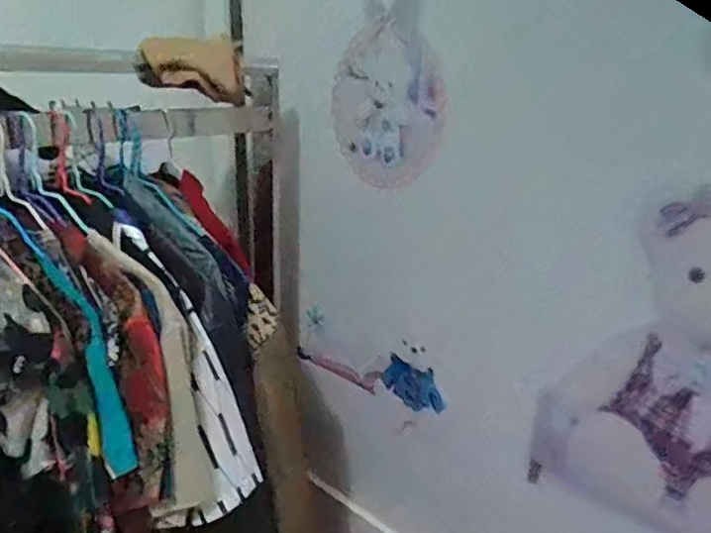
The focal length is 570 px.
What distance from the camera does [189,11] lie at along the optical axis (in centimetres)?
128.3

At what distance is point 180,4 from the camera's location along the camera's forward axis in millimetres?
1282

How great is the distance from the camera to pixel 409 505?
3.725 ft

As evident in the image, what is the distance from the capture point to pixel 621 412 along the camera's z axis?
0.78 metres

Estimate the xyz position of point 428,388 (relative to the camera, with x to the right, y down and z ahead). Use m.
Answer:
(0.135, 0.226, 1.061)

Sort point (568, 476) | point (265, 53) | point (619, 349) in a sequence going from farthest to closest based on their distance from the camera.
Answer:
point (265, 53) → point (568, 476) → point (619, 349)

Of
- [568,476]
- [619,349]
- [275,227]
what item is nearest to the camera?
[619,349]

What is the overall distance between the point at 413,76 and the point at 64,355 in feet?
2.37

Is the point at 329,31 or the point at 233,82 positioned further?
the point at 329,31

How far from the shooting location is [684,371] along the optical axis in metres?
0.71

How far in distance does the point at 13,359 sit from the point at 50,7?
101.6 cm

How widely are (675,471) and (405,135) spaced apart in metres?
0.67

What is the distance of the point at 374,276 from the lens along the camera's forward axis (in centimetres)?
113.5

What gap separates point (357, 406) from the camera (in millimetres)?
1199

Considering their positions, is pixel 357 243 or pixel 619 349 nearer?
pixel 619 349

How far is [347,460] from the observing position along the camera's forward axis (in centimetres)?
124.3

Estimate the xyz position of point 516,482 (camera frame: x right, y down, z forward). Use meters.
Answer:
(0.270, 0.362, 0.960)

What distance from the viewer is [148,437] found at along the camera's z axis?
64.4 centimetres

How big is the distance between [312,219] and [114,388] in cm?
65.5

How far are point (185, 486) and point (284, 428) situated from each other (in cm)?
19.2

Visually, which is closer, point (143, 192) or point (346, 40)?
point (143, 192)

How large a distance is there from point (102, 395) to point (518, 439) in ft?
2.08

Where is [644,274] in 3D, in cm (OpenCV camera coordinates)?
(36.3, 1.1, 72.2)
